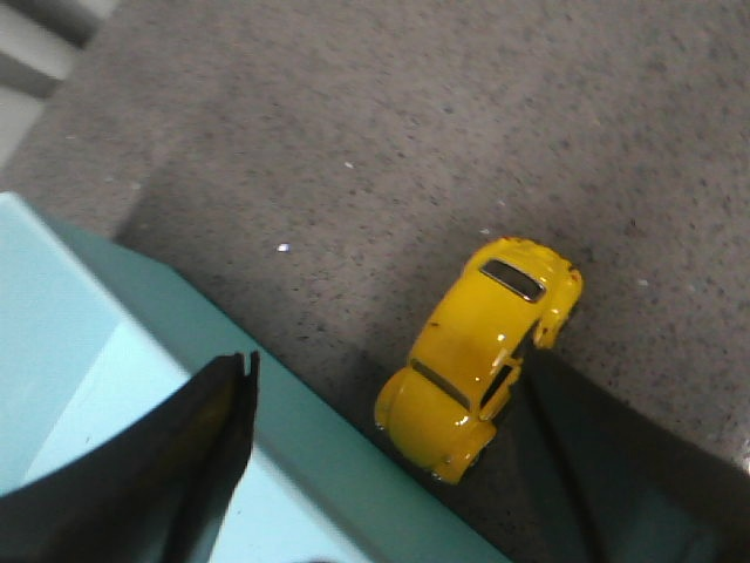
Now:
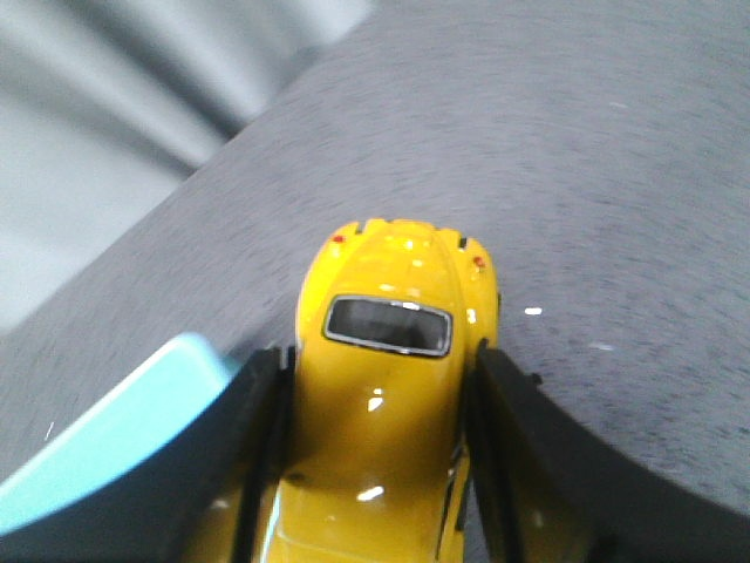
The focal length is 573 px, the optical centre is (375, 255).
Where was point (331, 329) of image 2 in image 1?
moved
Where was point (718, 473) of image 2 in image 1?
[550, 186]
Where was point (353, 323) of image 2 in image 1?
moved
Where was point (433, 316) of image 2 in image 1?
moved
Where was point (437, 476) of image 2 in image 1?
moved
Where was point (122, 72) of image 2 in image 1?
out of view
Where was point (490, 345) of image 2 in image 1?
on the gripper
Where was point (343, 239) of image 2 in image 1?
moved
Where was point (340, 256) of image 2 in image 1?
moved
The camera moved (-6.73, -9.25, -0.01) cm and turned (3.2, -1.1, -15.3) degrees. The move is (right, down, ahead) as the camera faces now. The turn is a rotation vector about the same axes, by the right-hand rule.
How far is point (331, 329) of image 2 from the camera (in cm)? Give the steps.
Same point in image 1: it moved, so can't triangulate
Estimated depth: about 11.2 cm
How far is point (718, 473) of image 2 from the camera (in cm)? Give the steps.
Same point in image 1: (550, 186)
Lens distortion: small
Without the rotation = (550, 186) rotated by (-3.2, 1.1, 15.3) degrees = (569, 268)
Parallax in y = 268 - 473 = -205 px
Pixels from centre = 268 - 255 = 13 px
Depth = (focal length * move down - pixels from centre * move ahead) / parallax = (573 * (-9.25) - 13 * (-0.01)) / (-205) = (-5300.25 - (-0.13)) / (-205) = -5300.12 / (-205) = 25.9 cm
